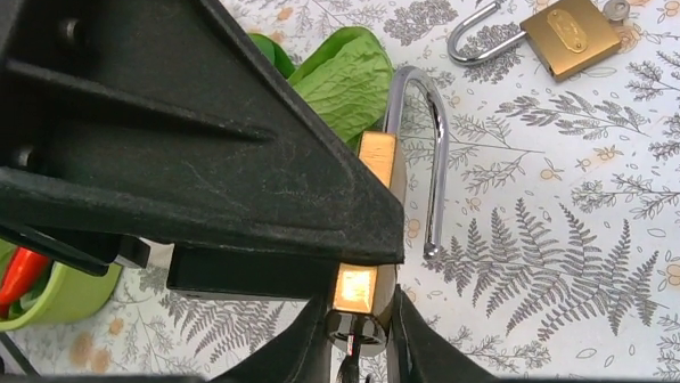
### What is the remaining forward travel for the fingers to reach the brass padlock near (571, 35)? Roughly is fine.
~263 mm.

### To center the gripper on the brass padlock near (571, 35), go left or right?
Right.

